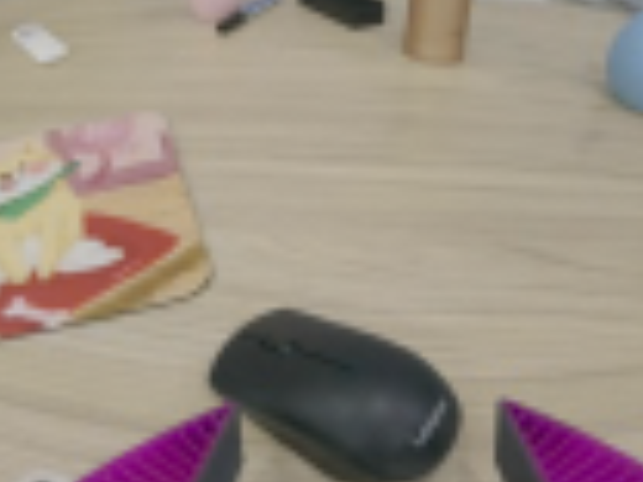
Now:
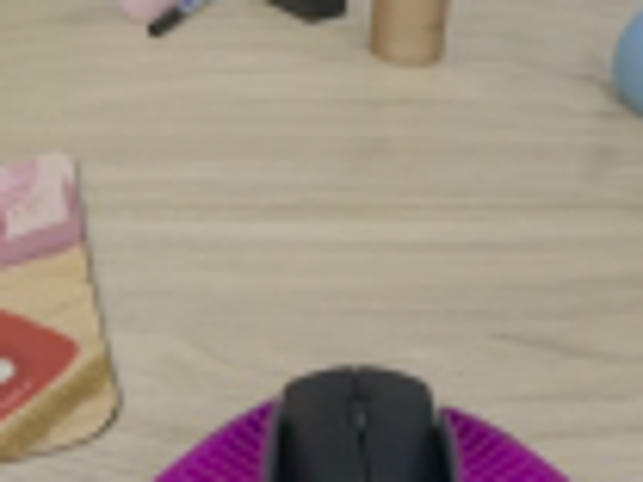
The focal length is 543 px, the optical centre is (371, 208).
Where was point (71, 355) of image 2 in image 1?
[173, 243]
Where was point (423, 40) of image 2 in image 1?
[447, 43]
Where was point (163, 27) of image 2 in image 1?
[229, 27]
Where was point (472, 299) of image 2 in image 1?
[479, 222]
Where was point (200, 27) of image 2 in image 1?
[260, 29]
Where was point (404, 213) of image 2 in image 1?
[429, 164]
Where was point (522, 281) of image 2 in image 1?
[518, 213]
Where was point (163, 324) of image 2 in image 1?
[247, 226]
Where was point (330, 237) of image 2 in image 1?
[373, 177]
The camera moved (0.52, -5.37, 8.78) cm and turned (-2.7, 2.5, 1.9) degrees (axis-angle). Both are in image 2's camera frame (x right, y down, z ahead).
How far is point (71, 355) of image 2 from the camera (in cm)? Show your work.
Same point in image 1: (173, 243)
Lens distortion: too large to triangulate
Depth by eye ≈ 20.3 cm
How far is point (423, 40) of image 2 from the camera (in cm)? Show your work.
Same point in image 1: (447, 43)
Lens distortion: too large to triangulate
Depth by eye ≈ 43.2 cm
